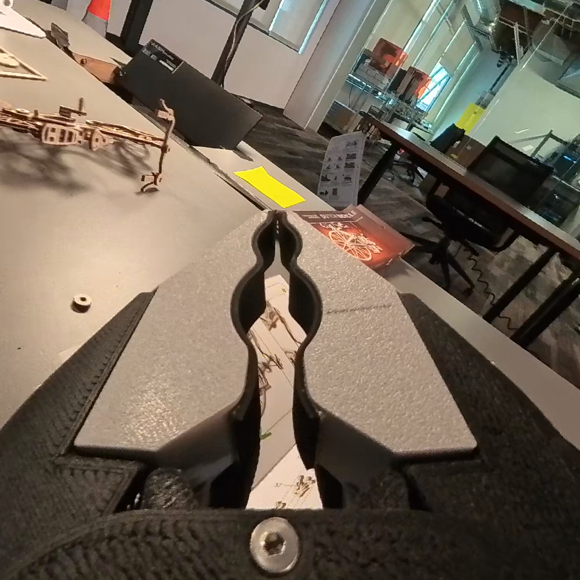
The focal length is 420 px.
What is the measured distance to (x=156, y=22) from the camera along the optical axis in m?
3.29

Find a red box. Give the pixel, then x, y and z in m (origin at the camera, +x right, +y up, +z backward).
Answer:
(359, 236), at (0.078, 0.065, -0.483)

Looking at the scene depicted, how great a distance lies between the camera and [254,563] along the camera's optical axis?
0.05 metres

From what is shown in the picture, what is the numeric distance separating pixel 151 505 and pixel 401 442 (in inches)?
1.47

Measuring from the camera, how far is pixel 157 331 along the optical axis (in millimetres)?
86

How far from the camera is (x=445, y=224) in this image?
8.966 ft

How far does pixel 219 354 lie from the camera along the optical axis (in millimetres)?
82

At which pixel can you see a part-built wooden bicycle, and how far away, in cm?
(70, 129), 28.8 cm

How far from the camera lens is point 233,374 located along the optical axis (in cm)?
7.8

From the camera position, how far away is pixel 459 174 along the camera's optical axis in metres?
2.04

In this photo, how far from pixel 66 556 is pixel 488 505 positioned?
0.05 m

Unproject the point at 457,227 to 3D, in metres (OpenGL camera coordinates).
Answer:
(1.058, 0.415, -2.691)

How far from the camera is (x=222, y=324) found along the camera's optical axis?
0.09 meters

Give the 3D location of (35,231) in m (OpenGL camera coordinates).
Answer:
(-0.151, 0.036, -0.245)

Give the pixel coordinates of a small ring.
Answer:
(82,303)
